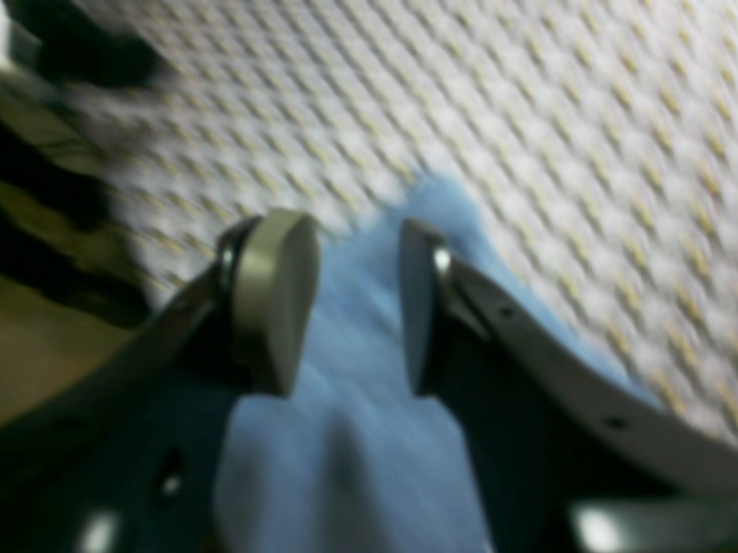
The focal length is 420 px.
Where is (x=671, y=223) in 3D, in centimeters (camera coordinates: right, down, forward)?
(15.9, -2.8, 22.9)

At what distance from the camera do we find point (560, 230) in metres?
0.234

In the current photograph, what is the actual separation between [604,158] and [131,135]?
11.72 inches

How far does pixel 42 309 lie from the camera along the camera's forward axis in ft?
3.627

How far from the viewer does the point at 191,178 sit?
268 mm

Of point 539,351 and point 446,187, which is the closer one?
point 539,351

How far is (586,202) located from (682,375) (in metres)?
0.098

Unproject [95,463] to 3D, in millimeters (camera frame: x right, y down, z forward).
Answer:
(-34, 23, 51)

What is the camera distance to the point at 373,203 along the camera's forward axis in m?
0.249

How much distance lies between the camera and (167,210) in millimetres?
265

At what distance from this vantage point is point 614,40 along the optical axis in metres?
0.255

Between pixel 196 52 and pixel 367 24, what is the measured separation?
120 mm

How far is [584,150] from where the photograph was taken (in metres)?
0.243

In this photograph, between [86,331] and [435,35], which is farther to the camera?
[86,331]

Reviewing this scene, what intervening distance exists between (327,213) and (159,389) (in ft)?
0.643

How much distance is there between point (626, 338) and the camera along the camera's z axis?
0.717 ft

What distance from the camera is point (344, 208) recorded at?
251 mm

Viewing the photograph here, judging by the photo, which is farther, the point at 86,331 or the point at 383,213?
the point at 86,331

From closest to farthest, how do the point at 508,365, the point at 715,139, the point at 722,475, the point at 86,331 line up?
the point at 722,475 → the point at 508,365 → the point at 715,139 → the point at 86,331

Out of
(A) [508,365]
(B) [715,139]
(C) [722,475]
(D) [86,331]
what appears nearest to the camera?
(C) [722,475]

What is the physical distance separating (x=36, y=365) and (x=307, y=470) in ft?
3.983

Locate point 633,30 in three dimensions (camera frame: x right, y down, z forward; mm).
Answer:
(156, -146, 255)

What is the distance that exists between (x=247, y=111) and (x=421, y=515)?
25.8cm
